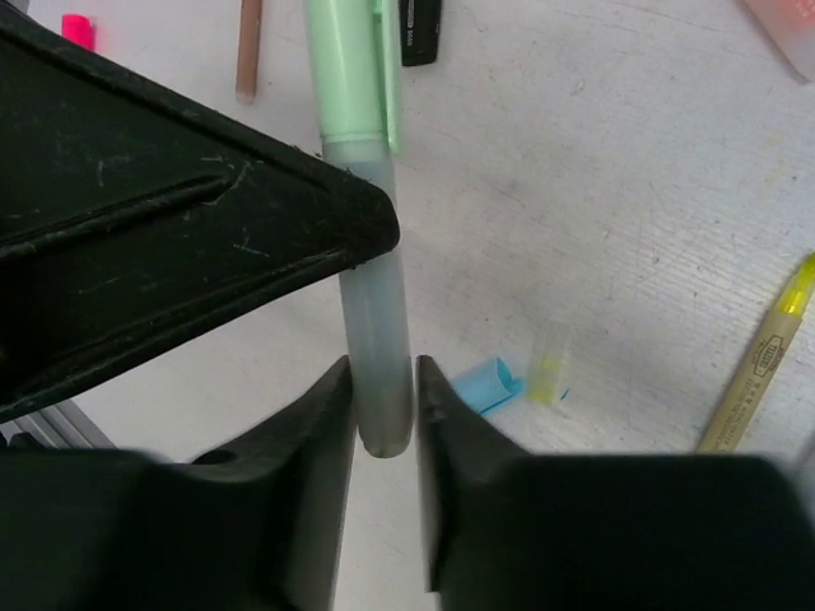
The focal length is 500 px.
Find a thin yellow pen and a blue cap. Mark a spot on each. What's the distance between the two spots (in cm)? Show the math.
Thin yellow pen: pixel (777, 331), depth ≈ 19.3 cm
Blue cap: pixel (485, 387), depth ≈ 23.5 cm
Difference in the image plane ≈ 11.2 cm
Depth difference = 23.5 − 19.3 = 4.2 cm
Total distance = √(difference in the image plane² + depth difference²) = √(11.2² + 4.2²) = 12.0 cm
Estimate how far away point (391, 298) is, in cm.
12.1
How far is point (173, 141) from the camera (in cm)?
8.8
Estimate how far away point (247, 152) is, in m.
0.09
